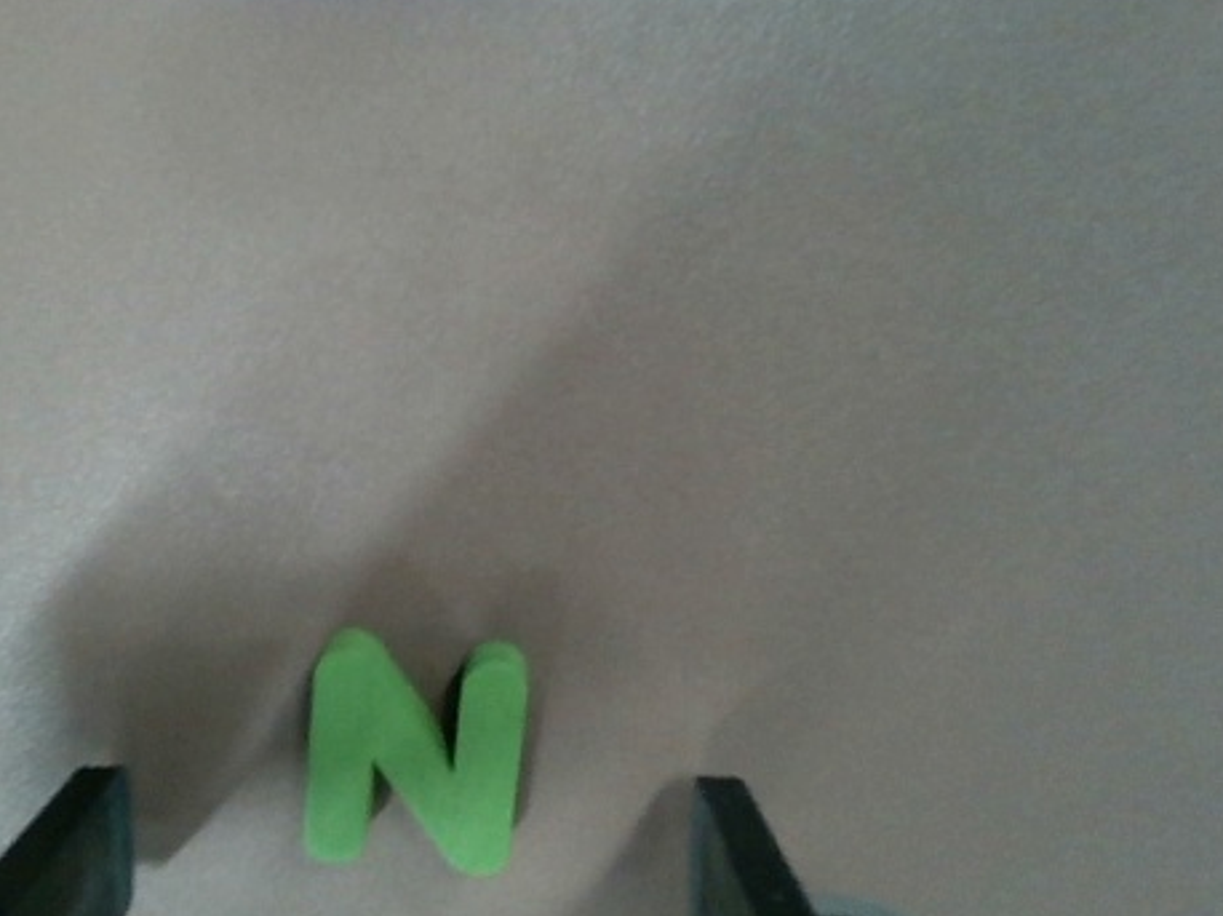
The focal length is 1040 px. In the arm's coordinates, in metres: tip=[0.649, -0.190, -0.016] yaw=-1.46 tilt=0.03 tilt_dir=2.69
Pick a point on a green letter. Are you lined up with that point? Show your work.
Green letter: pixel (375, 725)
Spot straight below the gripper: (410, 832)
Offset right in the picture ≈ -0.003 m
Offset up in the picture ≈ 0.026 m
Picture right, in the arm's axes = (cos(yaw), sin(yaw)) = (cos(-1.46), sin(-1.46)) = (0.111, -0.994)
Picture up, in the arm's axes = (-sin(yaw), cos(yaw)) = (0.994, 0.111)
Move = offset right × picture right + offset up × picture up = -0.003 × (0.111, -0.994) + 0.026 × (0.994, 0.111) = (0.026, 0.006) m
New position = tip + move = (0.649, -0.190) + (0.026, 0.006) = (0.675, -0.184) m
Distance to move = √(0.026² + 0.006²) = 0.027 m
Lined up (within 0.02 m)? 0.027 ≥ 0.02, so no
